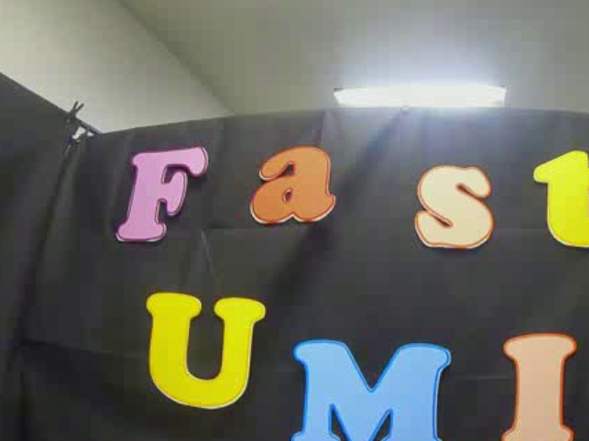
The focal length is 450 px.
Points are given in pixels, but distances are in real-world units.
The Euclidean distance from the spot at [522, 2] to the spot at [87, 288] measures 273.3 cm.
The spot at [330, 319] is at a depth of 96.8 cm.
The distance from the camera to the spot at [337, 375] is 90.4 cm.
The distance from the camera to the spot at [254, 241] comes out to 111.5 cm.
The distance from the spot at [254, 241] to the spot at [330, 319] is 30.1 cm.
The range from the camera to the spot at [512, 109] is 112.6 cm.
